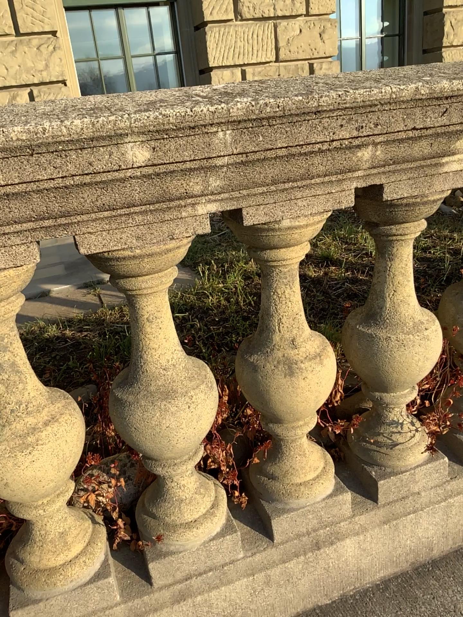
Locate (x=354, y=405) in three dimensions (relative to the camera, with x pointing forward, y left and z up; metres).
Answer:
(1.27, -0.31, -0.25)

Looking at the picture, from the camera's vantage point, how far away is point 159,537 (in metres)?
1.01

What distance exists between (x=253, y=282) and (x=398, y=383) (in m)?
1.05

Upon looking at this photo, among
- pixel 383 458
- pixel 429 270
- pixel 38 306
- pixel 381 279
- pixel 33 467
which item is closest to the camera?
pixel 33 467

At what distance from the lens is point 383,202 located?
3.06 ft

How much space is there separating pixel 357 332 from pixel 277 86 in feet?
1.81

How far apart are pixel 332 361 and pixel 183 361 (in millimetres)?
291

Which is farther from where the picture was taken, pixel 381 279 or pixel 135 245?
pixel 381 279

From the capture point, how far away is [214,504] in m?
1.03

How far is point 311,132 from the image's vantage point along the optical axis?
28.0 inches

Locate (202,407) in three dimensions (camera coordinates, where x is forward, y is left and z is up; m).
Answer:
(0.93, 0.05, -0.19)

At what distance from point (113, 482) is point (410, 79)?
95 centimetres

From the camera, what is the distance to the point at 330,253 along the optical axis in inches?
86.7

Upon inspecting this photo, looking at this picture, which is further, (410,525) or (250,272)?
(250,272)

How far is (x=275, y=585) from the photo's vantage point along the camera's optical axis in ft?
3.50

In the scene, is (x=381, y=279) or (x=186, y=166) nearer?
(x=186, y=166)

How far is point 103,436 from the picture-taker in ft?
3.74

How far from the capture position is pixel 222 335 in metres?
1.76

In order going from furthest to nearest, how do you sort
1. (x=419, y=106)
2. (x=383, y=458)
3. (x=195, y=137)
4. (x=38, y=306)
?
(x=38, y=306) → (x=383, y=458) → (x=419, y=106) → (x=195, y=137)

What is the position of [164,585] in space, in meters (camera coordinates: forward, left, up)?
(1.00, 0.13, -0.55)

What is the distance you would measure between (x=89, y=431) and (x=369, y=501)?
631 millimetres

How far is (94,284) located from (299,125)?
1.82 metres

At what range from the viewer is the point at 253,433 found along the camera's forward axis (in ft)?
4.01
